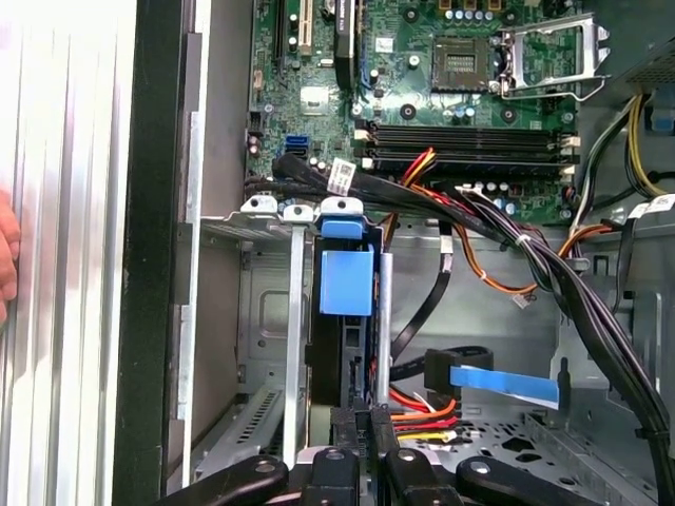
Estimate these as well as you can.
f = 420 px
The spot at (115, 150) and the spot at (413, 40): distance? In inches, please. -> approximately 9.9 inches
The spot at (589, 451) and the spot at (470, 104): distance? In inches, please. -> approximately 9.9 inches
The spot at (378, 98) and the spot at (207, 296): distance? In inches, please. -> approximately 7.5 inches
